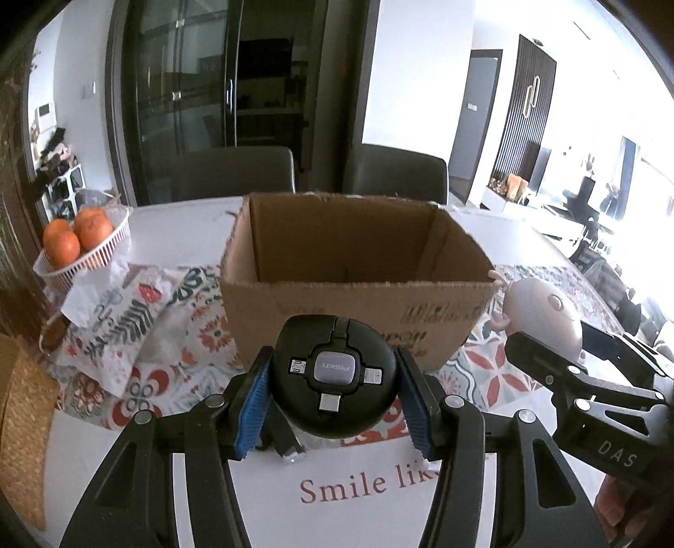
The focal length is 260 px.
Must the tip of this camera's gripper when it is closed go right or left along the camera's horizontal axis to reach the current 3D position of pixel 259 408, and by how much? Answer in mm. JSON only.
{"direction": "left", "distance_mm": 27}

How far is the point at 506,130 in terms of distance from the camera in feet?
6.222

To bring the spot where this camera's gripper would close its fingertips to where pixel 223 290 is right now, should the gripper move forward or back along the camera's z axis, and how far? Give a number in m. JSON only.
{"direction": "forward", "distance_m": 0.035}

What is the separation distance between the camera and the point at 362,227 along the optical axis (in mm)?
308

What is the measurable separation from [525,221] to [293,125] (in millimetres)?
2659

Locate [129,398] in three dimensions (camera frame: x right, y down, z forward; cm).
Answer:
(-24.5, 13.4, 21.6)

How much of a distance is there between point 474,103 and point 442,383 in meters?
4.005

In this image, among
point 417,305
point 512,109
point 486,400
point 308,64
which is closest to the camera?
point 417,305

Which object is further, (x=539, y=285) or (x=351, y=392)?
(x=539, y=285)

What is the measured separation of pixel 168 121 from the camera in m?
1.083

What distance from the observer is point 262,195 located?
264 mm

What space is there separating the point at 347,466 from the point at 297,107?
3107mm

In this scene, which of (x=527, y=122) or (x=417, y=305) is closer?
(x=417, y=305)

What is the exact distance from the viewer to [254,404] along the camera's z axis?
7.9 cm

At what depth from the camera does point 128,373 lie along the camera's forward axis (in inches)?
8.52

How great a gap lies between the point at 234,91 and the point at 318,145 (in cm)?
65.5

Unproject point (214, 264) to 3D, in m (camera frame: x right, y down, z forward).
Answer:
(-0.204, -0.038, 0.409)

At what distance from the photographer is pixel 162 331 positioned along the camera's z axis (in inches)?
11.62

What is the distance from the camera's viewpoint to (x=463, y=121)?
2821 mm

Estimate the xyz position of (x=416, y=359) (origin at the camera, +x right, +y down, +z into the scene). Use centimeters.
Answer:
(9.0, 7.9, 26.5)

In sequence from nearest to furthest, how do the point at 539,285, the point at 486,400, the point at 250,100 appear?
the point at 539,285
the point at 486,400
the point at 250,100

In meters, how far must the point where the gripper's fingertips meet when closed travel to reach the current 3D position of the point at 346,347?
0.030

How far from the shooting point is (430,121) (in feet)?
4.078

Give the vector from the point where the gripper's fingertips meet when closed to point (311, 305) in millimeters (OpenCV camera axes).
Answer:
(-16, -21, 53)

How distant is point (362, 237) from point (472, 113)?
388.4 centimetres

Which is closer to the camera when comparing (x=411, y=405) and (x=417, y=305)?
(x=411, y=405)

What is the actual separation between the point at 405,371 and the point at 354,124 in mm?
1462
